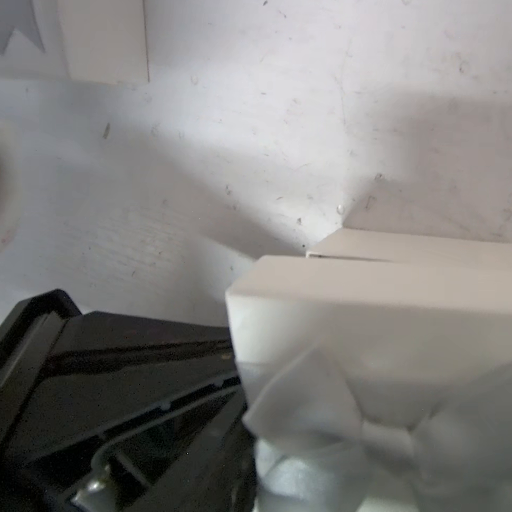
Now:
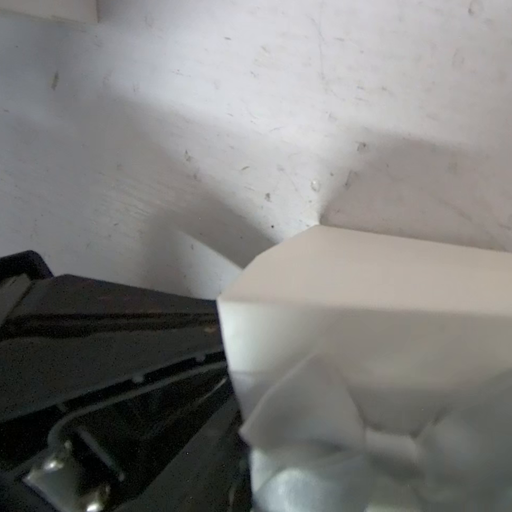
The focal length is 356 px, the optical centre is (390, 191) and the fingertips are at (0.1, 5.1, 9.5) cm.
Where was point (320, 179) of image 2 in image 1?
[344, 204]
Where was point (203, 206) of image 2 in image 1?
[241, 232]
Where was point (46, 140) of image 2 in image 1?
[96, 182]
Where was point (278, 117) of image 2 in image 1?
[307, 155]
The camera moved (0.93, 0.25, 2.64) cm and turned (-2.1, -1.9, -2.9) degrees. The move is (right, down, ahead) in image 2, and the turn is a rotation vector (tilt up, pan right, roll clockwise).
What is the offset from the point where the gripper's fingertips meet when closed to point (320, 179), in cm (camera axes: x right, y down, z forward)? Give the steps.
Same point in image 1: (344, 204)
Lens distortion: small
With the camera's turn undone = (344, 204) rotated by (2.1, 1.9, 2.9) degrees = (356, 189)
Shift in x = 356 - 320 = 36 px
Pixels from centre = 356 - 390 = -34 px
Depth = (focal length * move right - pixels from centre * move ahead) / shift = (356 * 0.93 - (-34) * 2.64) / 36 = (331.08 - (-89.76)) / 36 = 420.84 / 36 = 11.7 cm
Right of the camera = (x - centre x) * depth / focal length = (320 - 390) * 11.7 / 356 = -2.3 cm
Down from the camera = (y - centre y) * depth / focal length = (179 - 191) * 11.7 / 356 = -0.4 cm
Offset = (right, down, depth) - fingertips = (-2.3, -0.4, 11.7) - (0.1, 5.1, 9.5) = (-2.4, -5.5, 2.2) cm
Would closing now pinch that exact spot? no
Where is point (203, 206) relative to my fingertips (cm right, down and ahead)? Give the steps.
Same point in image 1: (241, 232)
Lens distortion: small
With the camera's turn undone = (241, 232) rotated by (2.1, 1.9, 2.9) degrees = (254, 211)
Shift in x = 254 - 203 = 51 px
Pixels from centre = 254 - 390 = -136 px
Depth = (focal length * move right - pixels from centre * move ahead) / shift = (356 * 0.93 - (-136) * 2.64) / 51 = (331.08 - (-359.04)) / 51 = 690.12 / 51 = 13.5 cm
Right of the camera = (x - centre x) * depth / focal length = (203 - 390) * 13.5 / 356 = -7.1 cm
Down from the camera = (y - centre y) * depth / focal length = (206 - 191) * 13.5 / 356 = 0.6 cm
Offset = (right, down, depth) - fingertips = (-7.1, 0.6, 13.5) - (0.1, 5.1, 9.5) = (-7.2, -4.5, 4.0) cm
Would closing now pinch that exact spot? no
